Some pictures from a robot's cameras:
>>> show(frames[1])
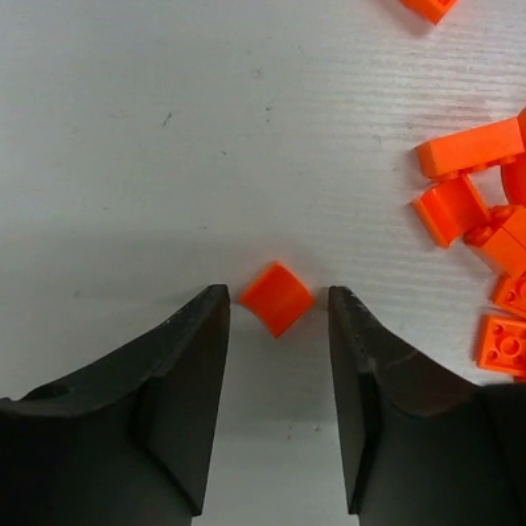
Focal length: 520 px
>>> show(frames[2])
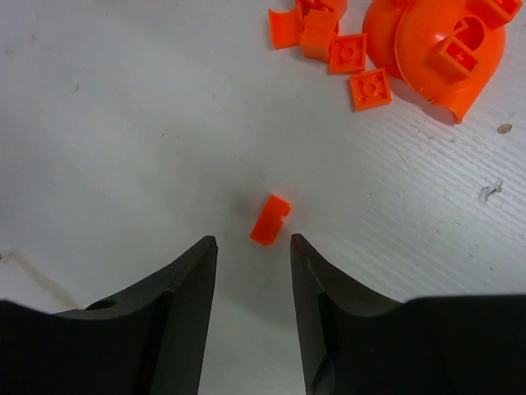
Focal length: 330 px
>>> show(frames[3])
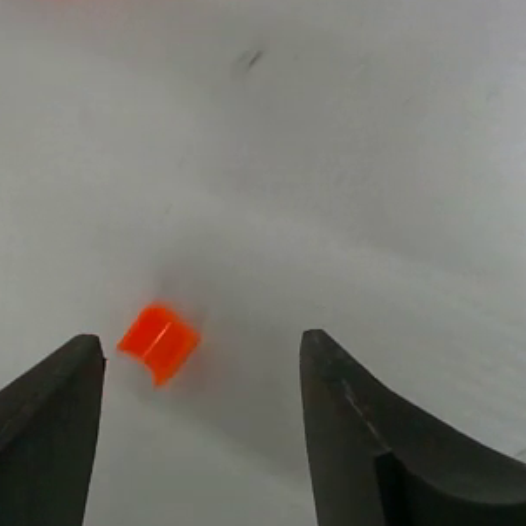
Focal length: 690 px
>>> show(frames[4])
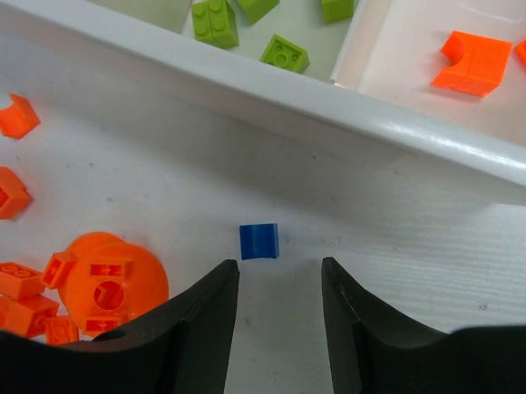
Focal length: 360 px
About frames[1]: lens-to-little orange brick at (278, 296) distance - 6 inches
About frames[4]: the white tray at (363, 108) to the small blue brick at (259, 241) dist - 4 inches
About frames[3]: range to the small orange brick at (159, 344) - 7 inches
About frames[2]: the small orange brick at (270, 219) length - 1 inch
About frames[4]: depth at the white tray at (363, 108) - 3 inches
